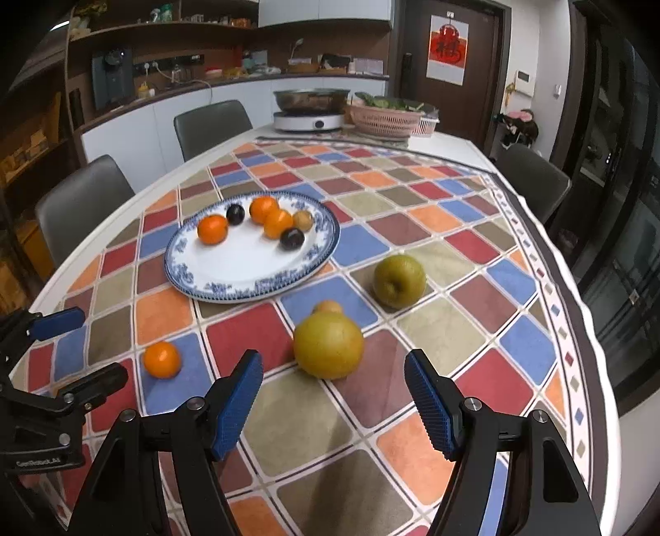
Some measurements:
Input: For this image, determine the depth of point (287,360). Answer in a sentence.
Output: It's about 19.4 centimetres away.
Input: Work out how far point (307,414) is from the camera's viewpoint. Tell me briefly.
Output: Maybe 16.4 centimetres.
Input: Estimate how far from the lens point (343,305) is. Tell me briefly.
Output: About 23.6 centimetres from the camera.
Input: From the camera's point of view, how much farther is point (417,116) than point (436,177)? Tell me briefly.
Output: 12.1 centimetres farther.
Input: Say how far point (343,305) is from point (189,298). Answer in a sentence.
Output: That's roughly 16.0 centimetres.
Input: What's the distance from my viewpoint to point (275,227)? Answer in a sentence.
Output: The camera is 28.5 centimetres from point (275,227).
Input: Guess how far point (189,298) is from the lens. Tell me briefly.
Output: 23.4 centimetres.
Input: Could you work out the distance between point (417,116) and point (436,177)? Tell me briefly.
Output: About 29.3 centimetres, straight-line.
